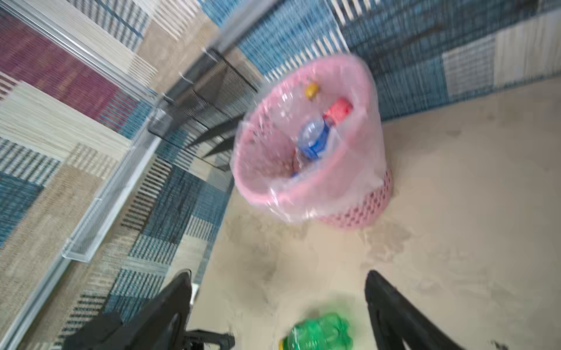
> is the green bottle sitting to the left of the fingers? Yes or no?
No.
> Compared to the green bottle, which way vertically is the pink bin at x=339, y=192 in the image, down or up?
Up.
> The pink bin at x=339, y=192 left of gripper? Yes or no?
No.
